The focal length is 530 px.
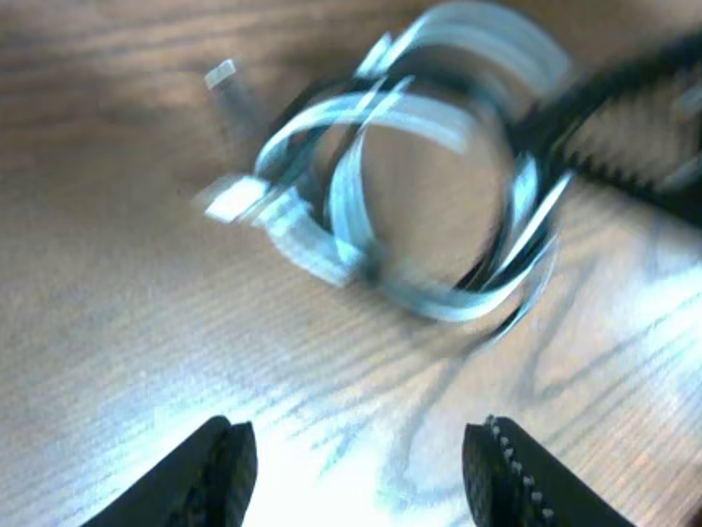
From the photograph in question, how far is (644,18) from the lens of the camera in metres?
0.397

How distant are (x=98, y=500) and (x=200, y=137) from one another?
17.0 cm

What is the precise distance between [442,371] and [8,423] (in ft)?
0.681

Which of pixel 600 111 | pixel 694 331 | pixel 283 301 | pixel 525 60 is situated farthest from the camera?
pixel 694 331

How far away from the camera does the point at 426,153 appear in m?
0.309

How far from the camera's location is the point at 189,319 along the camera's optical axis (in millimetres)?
249

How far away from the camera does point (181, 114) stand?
0.849 feet

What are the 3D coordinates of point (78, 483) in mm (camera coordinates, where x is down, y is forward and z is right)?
(93, 225, -115)

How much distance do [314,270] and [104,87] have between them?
0.132m

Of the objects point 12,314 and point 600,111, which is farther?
point 12,314

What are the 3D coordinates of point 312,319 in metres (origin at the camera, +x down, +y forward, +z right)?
(0.029, 0.272, -0.019)

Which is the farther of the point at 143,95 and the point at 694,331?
the point at 694,331

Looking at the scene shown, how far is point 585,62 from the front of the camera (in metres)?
0.367

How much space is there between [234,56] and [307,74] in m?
0.039

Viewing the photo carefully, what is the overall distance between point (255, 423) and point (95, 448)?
70mm

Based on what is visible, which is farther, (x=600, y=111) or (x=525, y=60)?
(x=525, y=60)

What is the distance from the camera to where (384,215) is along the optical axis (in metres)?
0.294

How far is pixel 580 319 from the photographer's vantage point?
338mm

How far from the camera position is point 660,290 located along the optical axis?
369mm

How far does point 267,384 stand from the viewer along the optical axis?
0.851 ft

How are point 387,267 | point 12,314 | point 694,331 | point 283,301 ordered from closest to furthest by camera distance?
point 12,314, point 283,301, point 387,267, point 694,331

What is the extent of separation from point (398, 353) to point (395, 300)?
0.096 ft

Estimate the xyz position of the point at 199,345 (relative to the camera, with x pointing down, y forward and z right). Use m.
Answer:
(0.038, 0.249, -0.071)
